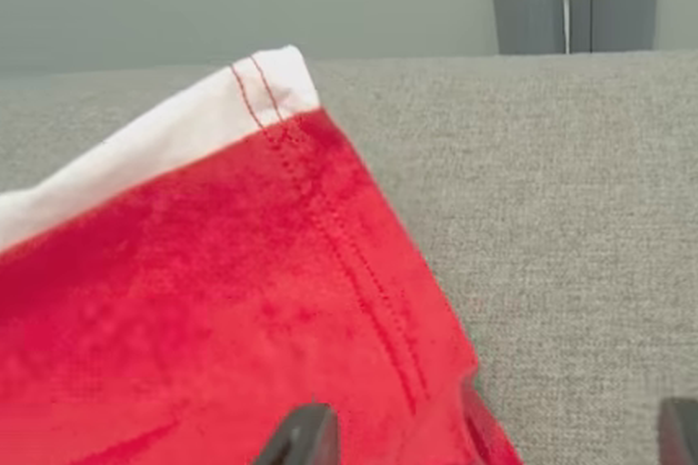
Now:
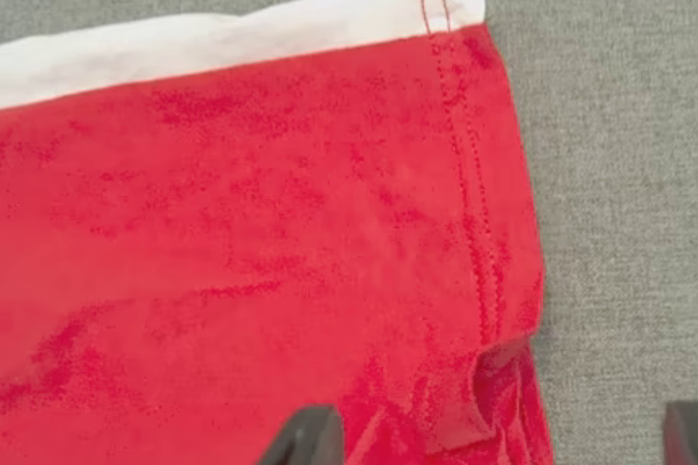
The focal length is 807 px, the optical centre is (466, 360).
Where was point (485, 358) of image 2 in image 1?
moved
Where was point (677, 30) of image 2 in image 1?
out of view
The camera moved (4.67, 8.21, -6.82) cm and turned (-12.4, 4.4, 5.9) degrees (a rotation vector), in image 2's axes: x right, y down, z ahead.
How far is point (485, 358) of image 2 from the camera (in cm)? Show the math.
Match in image 1: it moved, so can't triangulate
Estimated depth ≈ 19.2 cm
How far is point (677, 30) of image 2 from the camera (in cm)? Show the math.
Match in image 1: out of view, so can't triangulate
Estimated depth ≈ 23.2 cm
